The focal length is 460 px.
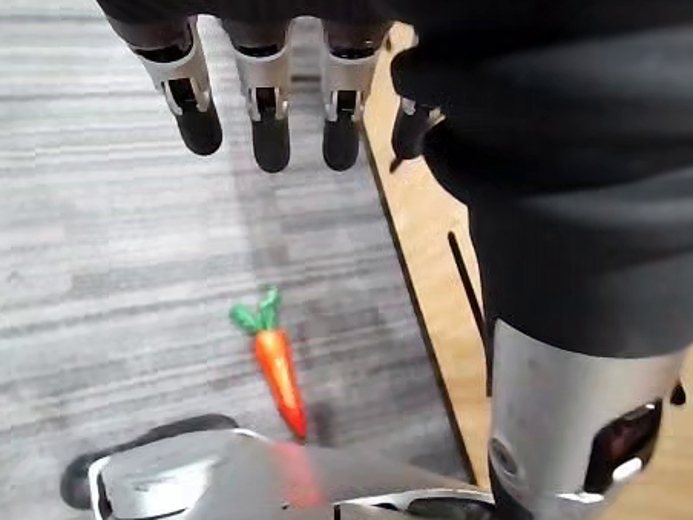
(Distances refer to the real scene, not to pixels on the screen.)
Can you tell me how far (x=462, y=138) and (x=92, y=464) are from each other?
23.02 inches

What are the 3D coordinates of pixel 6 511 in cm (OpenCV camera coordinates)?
(-36.3, 26.9, 46.6)

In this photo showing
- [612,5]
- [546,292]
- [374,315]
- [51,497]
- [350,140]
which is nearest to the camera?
[612,5]

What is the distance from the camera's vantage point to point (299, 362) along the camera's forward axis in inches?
23.94

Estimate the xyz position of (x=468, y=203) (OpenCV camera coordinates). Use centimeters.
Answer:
(1.8, -0.8, 7.0)

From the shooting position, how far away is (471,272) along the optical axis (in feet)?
1.66

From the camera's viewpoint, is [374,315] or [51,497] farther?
[374,315]

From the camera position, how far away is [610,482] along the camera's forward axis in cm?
8.3

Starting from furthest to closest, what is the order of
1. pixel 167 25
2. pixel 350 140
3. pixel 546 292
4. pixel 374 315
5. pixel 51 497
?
1. pixel 374 315
2. pixel 51 497
3. pixel 350 140
4. pixel 167 25
5. pixel 546 292

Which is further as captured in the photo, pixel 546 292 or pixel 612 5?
pixel 546 292

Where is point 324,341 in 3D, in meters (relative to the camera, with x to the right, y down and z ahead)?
(-0.031, 0.111, 0.628)

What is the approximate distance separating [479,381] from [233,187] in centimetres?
42.0

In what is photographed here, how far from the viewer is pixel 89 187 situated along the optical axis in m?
0.61

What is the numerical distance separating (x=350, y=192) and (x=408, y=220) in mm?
148

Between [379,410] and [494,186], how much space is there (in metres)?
0.59

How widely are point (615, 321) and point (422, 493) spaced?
99mm

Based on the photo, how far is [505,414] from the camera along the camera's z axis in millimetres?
86

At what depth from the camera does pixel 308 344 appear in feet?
2.04

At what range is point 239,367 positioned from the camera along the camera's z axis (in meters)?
0.58

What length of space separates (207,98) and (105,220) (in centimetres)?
52.5

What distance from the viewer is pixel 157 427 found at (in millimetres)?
532

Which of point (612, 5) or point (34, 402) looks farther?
point (34, 402)

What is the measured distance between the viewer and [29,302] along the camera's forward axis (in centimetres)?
54.2
